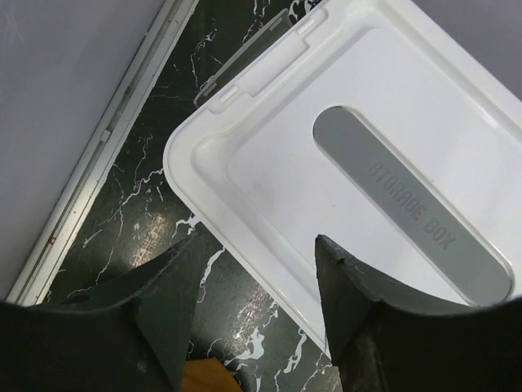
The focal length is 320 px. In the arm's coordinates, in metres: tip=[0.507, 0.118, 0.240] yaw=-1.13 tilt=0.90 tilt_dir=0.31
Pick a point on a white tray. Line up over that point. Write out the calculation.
White tray: at (245, 163)
Going straight down, the gripper lands at: (241, 229)
Error right in the picture: about 0.003 m
Error up in the picture: about 0.045 m
Picture right, in the arm's axes = (cos(yaw), sin(yaw)) = (cos(-1.13), sin(-1.13)) = (0.427, -0.904)
Picture up, in the arm's axes = (-sin(yaw), cos(yaw)) = (0.904, 0.427)
Move = error right * picture right + error up * picture up = 0.003 * (0.427, -0.904) + 0.045 * (0.904, 0.427) = (0.042, 0.017) m
New position = tip + move = (0.507, 0.118) + (0.042, 0.017) = (0.549, 0.135) m
Length of the move = sqrt(0.042^2 + 0.017^2) = 0.045 m
Lined up before moving (within 0.02 m)? 0.045 >= 0.02, so no
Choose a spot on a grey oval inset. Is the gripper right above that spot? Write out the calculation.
Grey oval inset: at (483, 281)
Going straight down, the gripper lands at: (241, 229)
Error right in the picture: about 0.186 m
Error up in the picture: about -0.039 m
Picture right, in the arm's axes = (cos(yaw), sin(yaw)) = (cos(-1.13), sin(-1.13)) = (0.427, -0.904)
Picture up, in the arm's axes = (-sin(yaw), cos(yaw)) = (0.904, 0.427)
Move = error right * picture right + error up * picture up = 0.186 * (0.427, -0.904) + (-0.039) * (0.904, 0.427) = (0.044, -0.185) m
New position = tip + move = (0.507, 0.118) + (0.044, -0.185) = (0.551, -0.067) m
Length of the move = sqrt(0.044^2 + (-0.185)^2) = 0.190 m
Lined up (within 0.02 m)? 0.190 >= 0.02, so no
